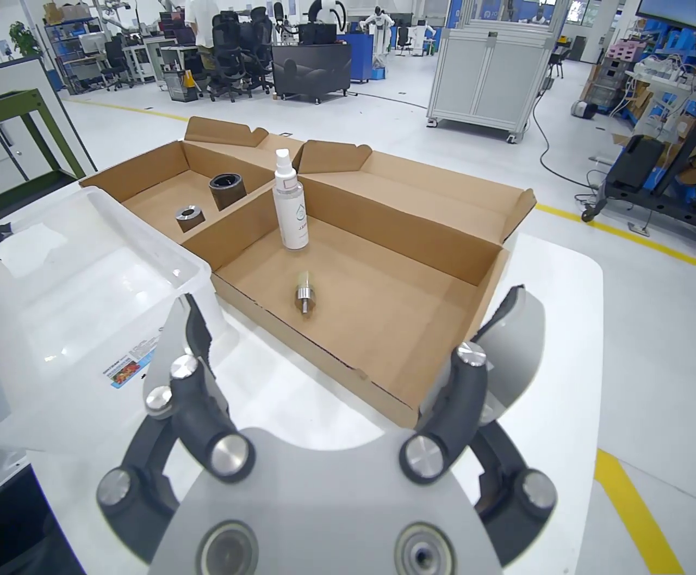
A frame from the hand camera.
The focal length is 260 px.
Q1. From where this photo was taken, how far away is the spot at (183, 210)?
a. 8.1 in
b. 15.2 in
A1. b. 15.2 in

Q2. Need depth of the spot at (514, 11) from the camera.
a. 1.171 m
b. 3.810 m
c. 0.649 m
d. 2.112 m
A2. d. 2.112 m

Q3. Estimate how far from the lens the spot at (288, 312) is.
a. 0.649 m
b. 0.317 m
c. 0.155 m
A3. b. 0.317 m

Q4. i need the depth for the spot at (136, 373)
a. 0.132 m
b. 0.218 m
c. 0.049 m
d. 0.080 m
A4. b. 0.218 m

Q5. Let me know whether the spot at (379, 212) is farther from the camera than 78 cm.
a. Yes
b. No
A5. b. No

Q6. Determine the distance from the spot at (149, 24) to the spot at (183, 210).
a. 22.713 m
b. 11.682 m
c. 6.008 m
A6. c. 6.008 m

